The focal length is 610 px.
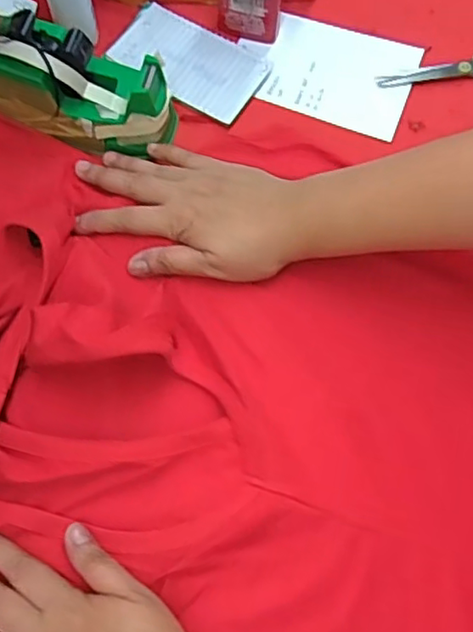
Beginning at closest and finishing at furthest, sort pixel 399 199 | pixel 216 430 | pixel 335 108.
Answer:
pixel 399 199 → pixel 216 430 → pixel 335 108

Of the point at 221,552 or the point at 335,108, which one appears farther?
the point at 335,108

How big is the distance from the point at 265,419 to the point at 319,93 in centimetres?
30.9

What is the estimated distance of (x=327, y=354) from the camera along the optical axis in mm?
463

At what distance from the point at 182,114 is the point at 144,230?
0.143 meters

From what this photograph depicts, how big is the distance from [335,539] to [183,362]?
0.159 m

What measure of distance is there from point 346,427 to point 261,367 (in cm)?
7.4

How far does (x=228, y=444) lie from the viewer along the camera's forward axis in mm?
428

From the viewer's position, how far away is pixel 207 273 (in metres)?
0.454

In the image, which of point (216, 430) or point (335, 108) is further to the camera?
point (335, 108)

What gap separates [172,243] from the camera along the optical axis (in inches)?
18.47

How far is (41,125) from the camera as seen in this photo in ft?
1.684

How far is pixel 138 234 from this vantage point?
0.472 m

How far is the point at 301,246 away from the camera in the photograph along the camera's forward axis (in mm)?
436

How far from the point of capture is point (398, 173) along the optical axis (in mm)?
390

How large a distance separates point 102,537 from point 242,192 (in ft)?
0.859

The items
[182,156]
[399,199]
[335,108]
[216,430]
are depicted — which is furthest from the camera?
[335,108]

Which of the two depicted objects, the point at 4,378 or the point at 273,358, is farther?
the point at 273,358

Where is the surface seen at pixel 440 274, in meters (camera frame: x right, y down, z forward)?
(0.157, -0.032, 0.479)

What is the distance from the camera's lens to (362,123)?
557mm

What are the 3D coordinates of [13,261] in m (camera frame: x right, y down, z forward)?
(-0.170, -0.041, 0.461)

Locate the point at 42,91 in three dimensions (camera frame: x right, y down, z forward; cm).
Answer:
(-15.3, -17.7, 48.0)

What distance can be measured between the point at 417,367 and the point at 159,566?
0.235 meters
